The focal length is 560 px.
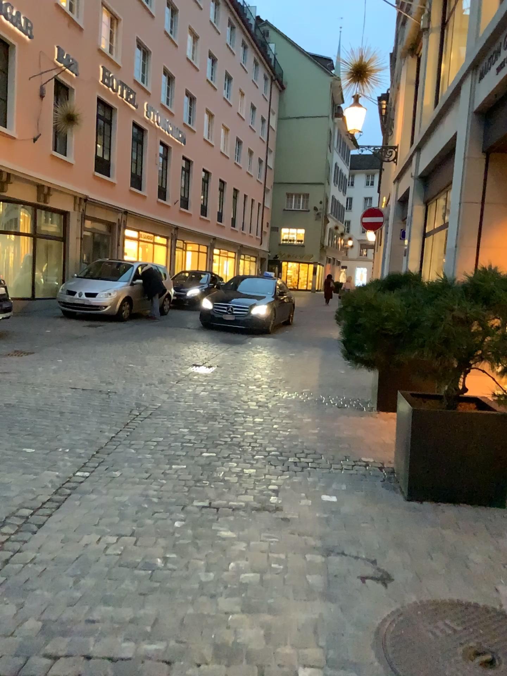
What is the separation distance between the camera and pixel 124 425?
4863mm

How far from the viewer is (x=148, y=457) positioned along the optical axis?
161 inches

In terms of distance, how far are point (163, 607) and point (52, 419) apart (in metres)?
2.95

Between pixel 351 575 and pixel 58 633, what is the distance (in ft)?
4.12

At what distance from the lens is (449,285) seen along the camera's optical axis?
3.52 metres

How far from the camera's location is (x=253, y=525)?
3.02 m

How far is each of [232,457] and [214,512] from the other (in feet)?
3.39

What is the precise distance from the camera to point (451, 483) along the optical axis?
136 inches

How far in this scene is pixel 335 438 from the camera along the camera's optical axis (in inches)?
188

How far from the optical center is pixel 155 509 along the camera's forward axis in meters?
3.17

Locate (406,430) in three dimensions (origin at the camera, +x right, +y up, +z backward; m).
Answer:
(0.97, -0.63, -3.51)

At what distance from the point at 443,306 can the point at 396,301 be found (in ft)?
0.90

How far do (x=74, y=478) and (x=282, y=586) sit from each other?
5.65ft

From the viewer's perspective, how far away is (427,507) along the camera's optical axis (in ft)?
11.0

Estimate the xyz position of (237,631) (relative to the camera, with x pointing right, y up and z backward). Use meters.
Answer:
(-0.06, -1.13, -2.11)

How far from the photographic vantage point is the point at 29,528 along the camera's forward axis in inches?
113

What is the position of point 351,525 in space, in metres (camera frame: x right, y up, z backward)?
(0.54, -1.07, -3.07)

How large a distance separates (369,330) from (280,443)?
1.48 m
